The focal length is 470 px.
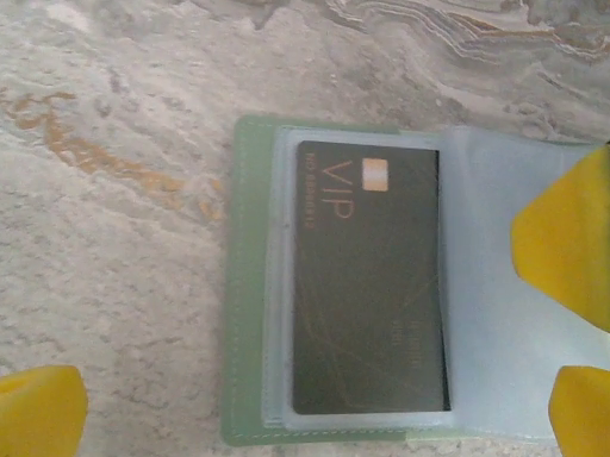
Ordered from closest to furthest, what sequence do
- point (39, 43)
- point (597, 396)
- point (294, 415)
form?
point (597, 396) < point (294, 415) < point (39, 43)

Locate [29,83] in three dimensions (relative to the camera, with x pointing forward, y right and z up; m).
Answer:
(0.160, -0.095, 0.050)

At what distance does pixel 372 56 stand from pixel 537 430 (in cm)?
14.1

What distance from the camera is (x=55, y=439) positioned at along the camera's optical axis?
8.6cm

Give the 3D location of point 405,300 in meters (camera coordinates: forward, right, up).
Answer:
(0.148, 0.032, -0.023)

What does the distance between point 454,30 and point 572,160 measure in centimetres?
6.8

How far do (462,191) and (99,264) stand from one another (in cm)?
12.0

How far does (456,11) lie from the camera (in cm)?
18.3

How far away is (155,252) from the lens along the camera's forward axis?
154 millimetres

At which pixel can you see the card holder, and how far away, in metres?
(236, 288), 0.154 metres

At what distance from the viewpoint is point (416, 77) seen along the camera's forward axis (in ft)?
0.576

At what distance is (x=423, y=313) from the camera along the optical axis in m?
0.149

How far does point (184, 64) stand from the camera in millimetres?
167

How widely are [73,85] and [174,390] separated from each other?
0.109m

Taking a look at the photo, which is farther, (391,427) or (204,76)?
(204,76)

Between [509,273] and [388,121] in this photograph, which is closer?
[509,273]

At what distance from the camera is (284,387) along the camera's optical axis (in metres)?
0.143

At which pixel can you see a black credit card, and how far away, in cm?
[371, 276], 14.9 cm

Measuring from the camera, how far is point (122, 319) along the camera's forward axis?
0.489 feet
